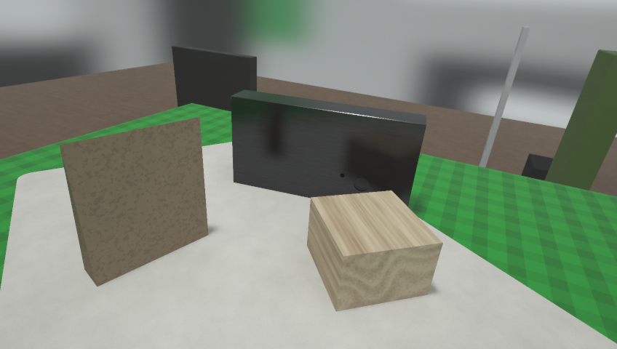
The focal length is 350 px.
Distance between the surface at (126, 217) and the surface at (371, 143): 9.1 inches
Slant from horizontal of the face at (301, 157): 90 deg
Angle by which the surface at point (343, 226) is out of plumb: 90 deg
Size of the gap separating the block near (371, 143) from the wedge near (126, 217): 3.6 inches
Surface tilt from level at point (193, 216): 90 deg
